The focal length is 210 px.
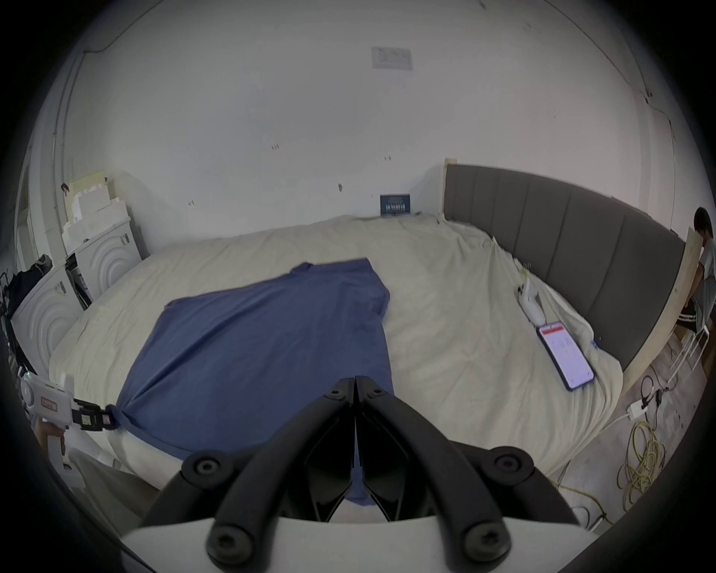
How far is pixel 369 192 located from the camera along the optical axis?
1122 millimetres

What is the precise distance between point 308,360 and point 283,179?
41.63 inches

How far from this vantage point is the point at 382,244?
727 mm

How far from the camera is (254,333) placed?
0.400 meters

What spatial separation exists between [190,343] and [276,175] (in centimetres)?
99.5

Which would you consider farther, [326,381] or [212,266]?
[212,266]

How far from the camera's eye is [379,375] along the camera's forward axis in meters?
0.304

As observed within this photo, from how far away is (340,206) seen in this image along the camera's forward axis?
3.772 feet

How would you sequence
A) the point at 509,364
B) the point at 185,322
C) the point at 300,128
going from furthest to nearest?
the point at 300,128 > the point at 185,322 > the point at 509,364

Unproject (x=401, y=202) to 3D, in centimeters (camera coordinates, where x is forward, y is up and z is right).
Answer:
(115.9, 49.6, 24.8)

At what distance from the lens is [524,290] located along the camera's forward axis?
0.395m

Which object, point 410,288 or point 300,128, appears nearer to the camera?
point 410,288

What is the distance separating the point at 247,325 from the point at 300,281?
178 millimetres

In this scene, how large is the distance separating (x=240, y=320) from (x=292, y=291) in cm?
14.5

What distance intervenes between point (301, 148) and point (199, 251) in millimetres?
771

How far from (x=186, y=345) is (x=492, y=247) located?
3.010ft

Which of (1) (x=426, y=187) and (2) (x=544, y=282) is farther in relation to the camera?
(1) (x=426, y=187)

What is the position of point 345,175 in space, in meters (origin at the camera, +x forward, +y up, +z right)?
(1.064, 0.611, -0.070)

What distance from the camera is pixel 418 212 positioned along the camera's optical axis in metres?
1.139

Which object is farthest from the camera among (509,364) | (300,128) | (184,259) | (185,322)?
(300,128)

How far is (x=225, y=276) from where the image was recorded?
62.4 cm

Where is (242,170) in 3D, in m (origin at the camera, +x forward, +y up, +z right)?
(0.975, 0.667, -0.665)

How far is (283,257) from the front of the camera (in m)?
0.706
